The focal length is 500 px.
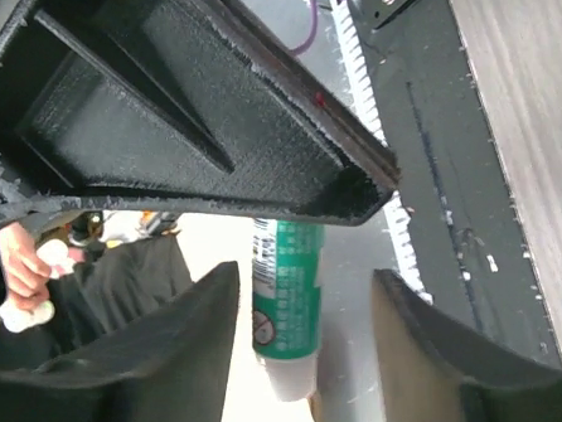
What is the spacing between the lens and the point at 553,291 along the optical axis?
327mm

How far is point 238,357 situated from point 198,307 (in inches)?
22.85

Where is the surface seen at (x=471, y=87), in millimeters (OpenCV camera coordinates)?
(147, -95, 371)

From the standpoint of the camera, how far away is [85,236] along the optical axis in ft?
3.299

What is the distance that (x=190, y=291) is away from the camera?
120mm

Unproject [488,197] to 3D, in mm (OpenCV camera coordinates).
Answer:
(158, -10, 365)

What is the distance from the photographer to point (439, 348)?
0.082 m

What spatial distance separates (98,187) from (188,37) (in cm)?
4.1

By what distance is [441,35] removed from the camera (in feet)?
1.285

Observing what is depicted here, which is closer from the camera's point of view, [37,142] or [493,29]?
[37,142]

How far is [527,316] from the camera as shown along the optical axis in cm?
34.4

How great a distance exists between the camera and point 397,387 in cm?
10.5

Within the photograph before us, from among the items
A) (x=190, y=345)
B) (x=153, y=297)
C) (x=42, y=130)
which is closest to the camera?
(x=190, y=345)

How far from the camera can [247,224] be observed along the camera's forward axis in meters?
0.604

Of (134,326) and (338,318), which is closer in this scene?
(134,326)

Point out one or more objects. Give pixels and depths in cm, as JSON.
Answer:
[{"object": "glue stick", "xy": [287, 294], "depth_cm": 12.5}]

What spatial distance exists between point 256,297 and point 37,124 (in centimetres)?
6.7

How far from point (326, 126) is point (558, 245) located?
0.286 metres
